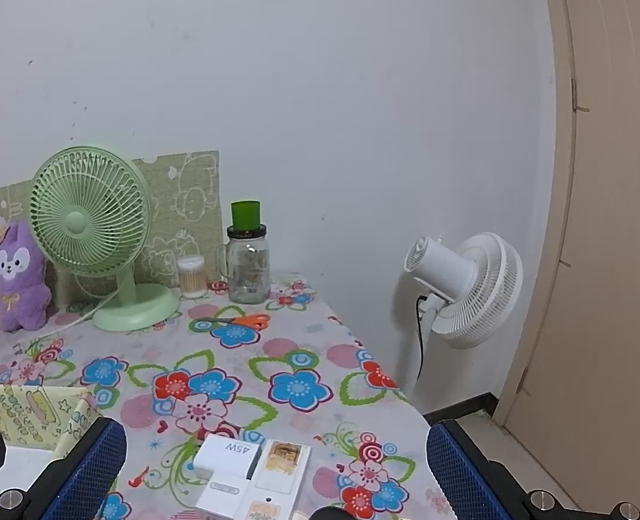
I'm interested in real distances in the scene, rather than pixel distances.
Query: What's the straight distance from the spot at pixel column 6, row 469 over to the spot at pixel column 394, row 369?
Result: 1014 mm
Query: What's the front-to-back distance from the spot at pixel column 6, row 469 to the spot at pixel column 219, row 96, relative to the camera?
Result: 432 mm
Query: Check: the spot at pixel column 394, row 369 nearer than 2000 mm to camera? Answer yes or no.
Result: yes
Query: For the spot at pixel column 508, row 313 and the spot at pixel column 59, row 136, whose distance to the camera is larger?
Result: the spot at pixel column 508, row 313
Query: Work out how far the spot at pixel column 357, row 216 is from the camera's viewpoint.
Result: 856 mm
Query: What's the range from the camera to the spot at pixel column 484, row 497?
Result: 66 mm
